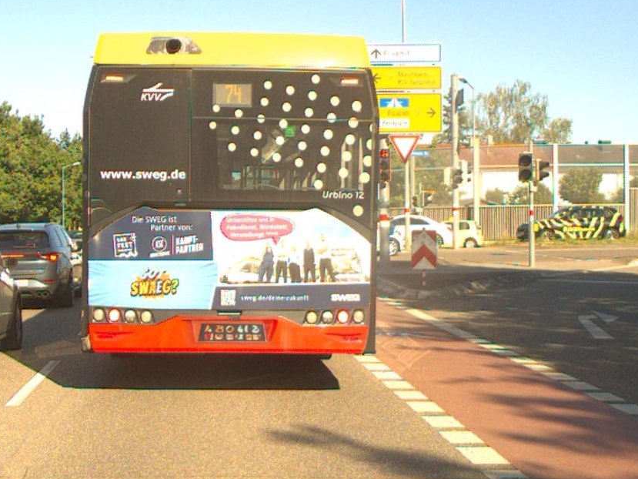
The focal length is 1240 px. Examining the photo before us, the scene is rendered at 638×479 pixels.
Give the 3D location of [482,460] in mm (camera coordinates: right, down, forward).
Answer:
(1063, 1371, 8226)

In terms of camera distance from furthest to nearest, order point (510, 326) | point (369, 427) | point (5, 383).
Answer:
point (510, 326), point (5, 383), point (369, 427)

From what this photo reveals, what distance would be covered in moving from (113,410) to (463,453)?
3077 millimetres

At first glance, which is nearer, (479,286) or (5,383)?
(5,383)

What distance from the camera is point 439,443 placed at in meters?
8.76

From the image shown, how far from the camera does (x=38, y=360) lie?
1333 centimetres

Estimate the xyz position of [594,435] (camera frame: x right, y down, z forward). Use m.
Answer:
(1.97, 1.34, 9.10)

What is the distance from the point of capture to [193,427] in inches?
361

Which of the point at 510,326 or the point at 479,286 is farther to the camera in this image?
the point at 479,286

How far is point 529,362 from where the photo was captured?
13.7 metres

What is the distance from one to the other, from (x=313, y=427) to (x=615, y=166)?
61.0 m

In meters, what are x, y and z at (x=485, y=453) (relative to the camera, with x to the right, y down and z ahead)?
(1.10, 1.35, 8.34)

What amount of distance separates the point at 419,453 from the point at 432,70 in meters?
24.9

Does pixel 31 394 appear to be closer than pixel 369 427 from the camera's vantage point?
No

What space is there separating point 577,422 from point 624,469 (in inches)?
73.0

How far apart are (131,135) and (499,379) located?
4.34m

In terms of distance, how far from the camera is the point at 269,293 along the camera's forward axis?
415 inches

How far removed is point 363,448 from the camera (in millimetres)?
8532

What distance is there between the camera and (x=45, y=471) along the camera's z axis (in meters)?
7.50

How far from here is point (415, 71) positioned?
32441 millimetres

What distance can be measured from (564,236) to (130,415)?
4034 cm

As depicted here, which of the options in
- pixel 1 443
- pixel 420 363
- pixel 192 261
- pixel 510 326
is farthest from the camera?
pixel 510 326

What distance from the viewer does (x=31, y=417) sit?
9490 mm
